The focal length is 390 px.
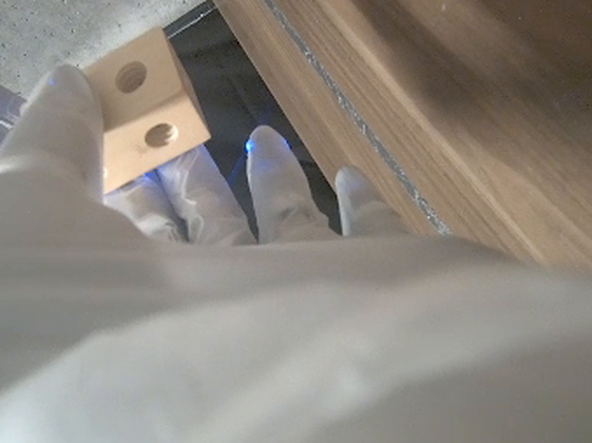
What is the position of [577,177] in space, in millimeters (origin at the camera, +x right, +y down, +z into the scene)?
(94, -14, 155)

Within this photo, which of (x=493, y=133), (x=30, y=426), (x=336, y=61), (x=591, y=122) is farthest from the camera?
(x=336, y=61)

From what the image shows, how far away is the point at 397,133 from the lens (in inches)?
10.68

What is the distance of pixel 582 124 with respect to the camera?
0.140 metres

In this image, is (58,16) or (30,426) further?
(58,16)

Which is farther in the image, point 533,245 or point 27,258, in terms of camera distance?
point 533,245

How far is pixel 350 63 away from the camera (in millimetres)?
281

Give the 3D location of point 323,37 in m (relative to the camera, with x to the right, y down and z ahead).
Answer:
(0.019, -0.129, 0.301)

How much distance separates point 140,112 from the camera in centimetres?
11.5

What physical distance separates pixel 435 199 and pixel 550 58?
5.54 inches

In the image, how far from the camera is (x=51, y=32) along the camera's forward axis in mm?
671

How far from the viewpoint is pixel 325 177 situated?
23.45 inches

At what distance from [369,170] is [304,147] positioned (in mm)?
257

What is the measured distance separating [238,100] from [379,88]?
0.453 metres

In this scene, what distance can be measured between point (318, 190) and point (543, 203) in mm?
425

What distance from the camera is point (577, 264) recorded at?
18.1 centimetres

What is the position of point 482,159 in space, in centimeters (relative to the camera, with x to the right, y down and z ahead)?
(8.4, -2.7, 20.1)

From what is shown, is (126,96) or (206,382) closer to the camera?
(206,382)

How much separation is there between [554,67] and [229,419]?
0.142m

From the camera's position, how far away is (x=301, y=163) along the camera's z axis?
2.024 ft

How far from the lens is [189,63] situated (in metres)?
0.719

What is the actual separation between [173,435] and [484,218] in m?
0.219

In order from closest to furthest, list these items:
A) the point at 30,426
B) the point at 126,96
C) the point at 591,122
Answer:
the point at 30,426 → the point at 126,96 → the point at 591,122
